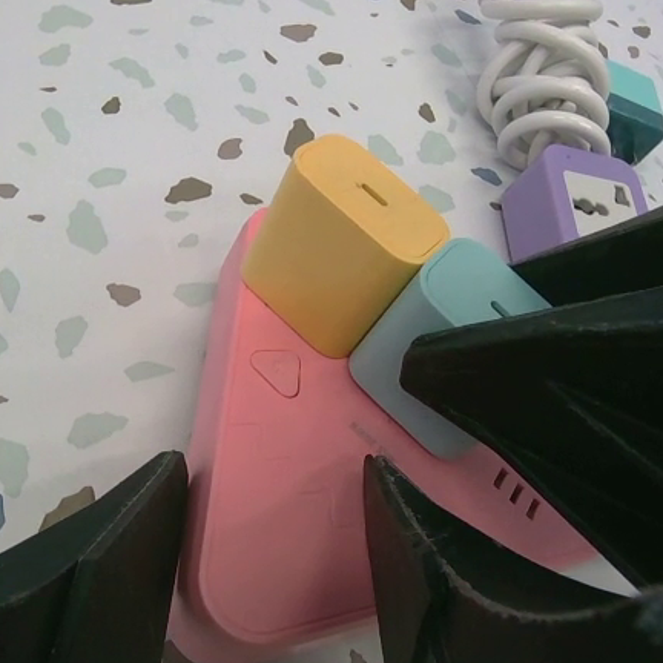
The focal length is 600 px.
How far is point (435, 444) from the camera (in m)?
0.16
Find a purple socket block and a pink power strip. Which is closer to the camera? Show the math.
Purple socket block: at (540, 218), depth: about 24.0 cm
Pink power strip: at (275, 562), depth: about 13.1 cm
Compare the depths: 13.1 < 24.0
Answer: pink power strip
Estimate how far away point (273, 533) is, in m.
0.13
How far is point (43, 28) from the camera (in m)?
0.24
